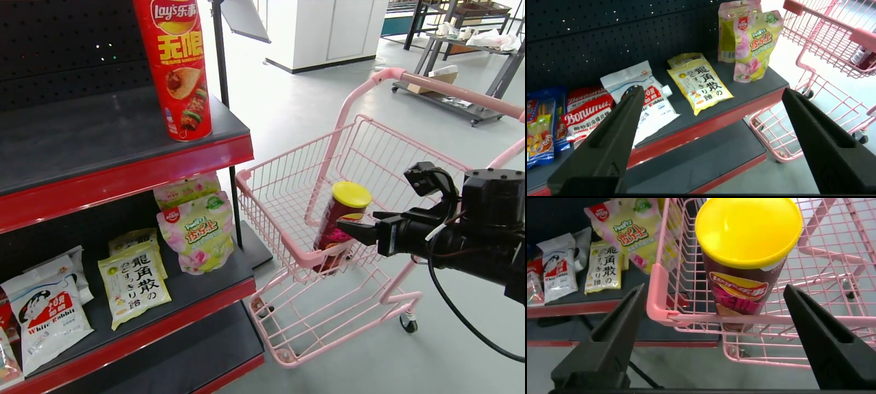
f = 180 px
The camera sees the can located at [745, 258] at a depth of 0.11 m.
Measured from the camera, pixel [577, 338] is 1.00 m away.
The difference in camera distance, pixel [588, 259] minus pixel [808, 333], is 0.53 m.
